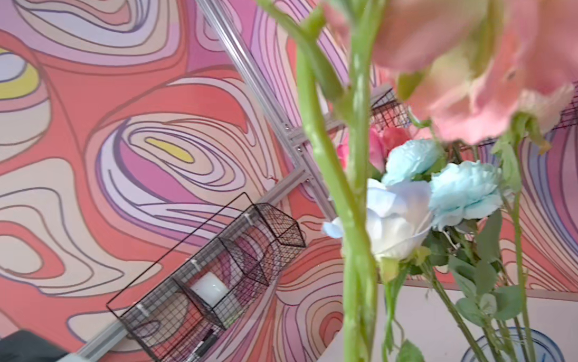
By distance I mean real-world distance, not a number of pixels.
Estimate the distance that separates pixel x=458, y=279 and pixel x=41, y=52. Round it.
Approximately 0.81m
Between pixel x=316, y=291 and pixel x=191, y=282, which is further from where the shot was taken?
Pixel x=316, y=291
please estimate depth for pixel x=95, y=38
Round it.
Approximately 0.82m
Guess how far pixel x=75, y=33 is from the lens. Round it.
Approximately 0.80m
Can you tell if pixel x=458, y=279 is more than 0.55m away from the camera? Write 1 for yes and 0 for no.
0
